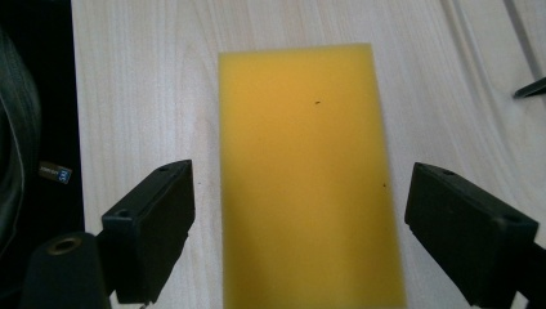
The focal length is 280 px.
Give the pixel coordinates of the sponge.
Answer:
(308, 174)

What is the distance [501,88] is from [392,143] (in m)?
0.07

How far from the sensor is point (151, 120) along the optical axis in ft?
0.51

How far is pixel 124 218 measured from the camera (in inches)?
2.45

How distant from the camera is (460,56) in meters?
0.16

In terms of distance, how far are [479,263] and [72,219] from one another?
0.938 feet

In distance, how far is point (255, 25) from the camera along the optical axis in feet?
0.54

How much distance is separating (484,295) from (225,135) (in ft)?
0.31

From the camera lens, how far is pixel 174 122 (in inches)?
6.14

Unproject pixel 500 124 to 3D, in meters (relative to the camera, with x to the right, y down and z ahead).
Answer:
(0.122, -0.016, 0.149)

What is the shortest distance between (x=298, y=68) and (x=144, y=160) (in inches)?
3.78

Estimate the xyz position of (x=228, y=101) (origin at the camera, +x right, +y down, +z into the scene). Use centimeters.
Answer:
(-1.9, -2.2, 11.8)

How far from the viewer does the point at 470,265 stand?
69 millimetres

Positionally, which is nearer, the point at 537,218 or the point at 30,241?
the point at 537,218

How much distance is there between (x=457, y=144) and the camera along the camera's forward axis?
0.15 metres

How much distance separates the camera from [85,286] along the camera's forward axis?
0.163ft

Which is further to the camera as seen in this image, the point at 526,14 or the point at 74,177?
the point at 74,177
